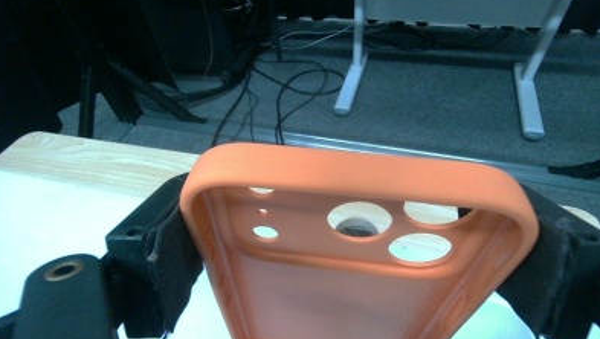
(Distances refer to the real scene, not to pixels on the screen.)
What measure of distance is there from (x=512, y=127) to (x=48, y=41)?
1805 millimetres

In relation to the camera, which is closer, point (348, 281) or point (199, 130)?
point (348, 281)

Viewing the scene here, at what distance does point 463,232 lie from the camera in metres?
0.080

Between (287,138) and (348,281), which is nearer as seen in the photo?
(348,281)

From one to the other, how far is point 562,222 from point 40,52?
1588 millimetres

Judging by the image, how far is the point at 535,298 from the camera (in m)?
0.071

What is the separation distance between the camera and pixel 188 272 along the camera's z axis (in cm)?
8.0

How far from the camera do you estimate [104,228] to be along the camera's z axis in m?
0.374

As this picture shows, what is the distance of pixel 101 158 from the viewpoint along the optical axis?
1.583 feet

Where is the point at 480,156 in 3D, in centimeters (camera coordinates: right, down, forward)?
(66.9, -4.8, 121.8)

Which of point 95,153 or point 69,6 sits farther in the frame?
point 69,6

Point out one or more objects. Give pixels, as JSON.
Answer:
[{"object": "soft orange rubber phone case", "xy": [359, 240]}]

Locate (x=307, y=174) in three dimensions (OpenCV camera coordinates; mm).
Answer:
(2, 1, 66)

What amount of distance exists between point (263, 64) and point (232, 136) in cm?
55.0

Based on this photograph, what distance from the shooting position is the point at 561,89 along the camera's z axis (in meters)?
1.416

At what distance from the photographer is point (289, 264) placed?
0.094m

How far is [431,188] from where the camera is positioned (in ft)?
0.209

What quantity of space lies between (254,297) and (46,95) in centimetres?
152.2
